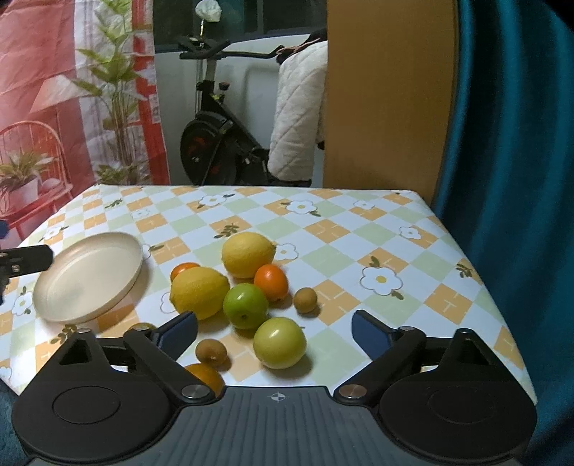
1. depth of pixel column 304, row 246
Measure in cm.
39.0
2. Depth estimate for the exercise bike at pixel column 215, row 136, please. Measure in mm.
1240
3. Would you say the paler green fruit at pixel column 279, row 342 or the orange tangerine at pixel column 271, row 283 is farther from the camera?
orange tangerine
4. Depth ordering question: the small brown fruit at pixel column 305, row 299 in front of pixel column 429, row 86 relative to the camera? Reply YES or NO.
YES
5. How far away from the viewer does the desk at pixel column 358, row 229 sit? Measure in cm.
42.5
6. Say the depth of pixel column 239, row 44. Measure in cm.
118.9
